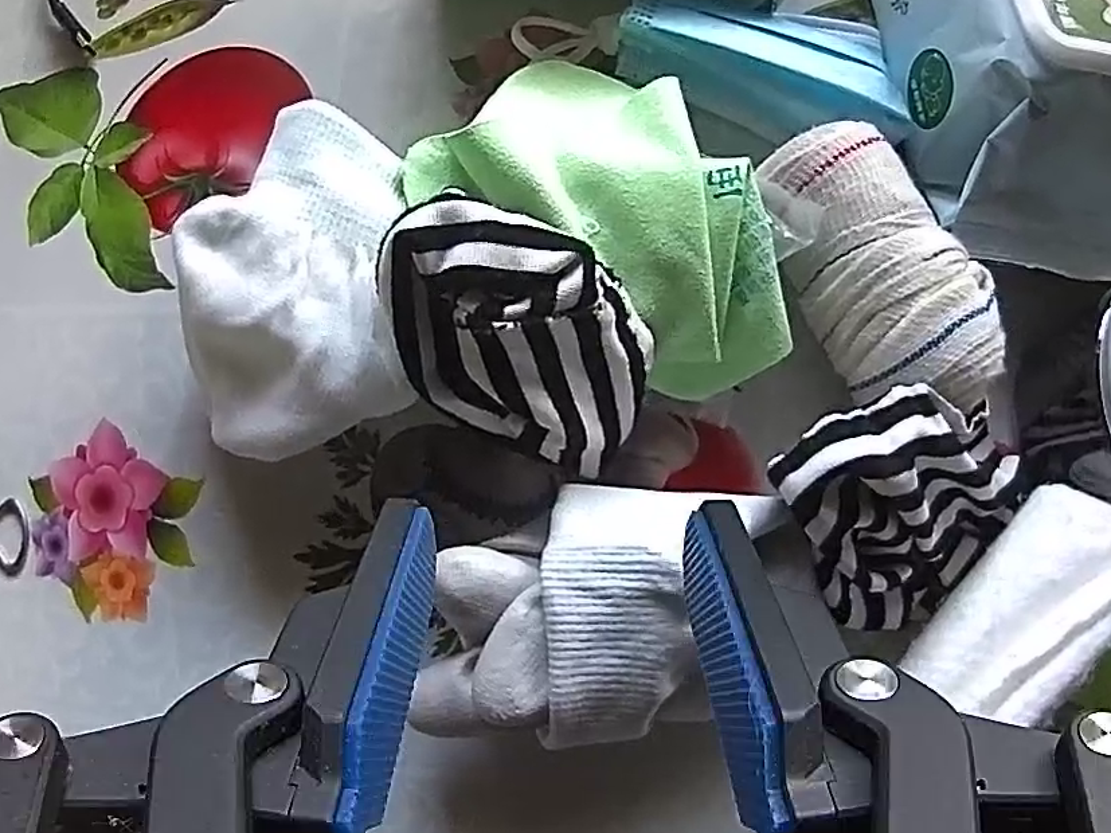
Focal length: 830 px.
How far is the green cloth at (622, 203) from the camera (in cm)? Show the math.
Actual size ~ 9.5 cm
Opposite edges: (487, 101), (789, 328)
Size in pixels = sqrt((789 - 487)**2 + (328 - 101)**2) = 378 px
Distance = focal length * actual size / size in pixels = 830 * 9.5 / 378 = 20.9 cm
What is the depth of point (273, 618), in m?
0.202
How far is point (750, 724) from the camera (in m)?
0.077
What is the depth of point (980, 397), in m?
0.186
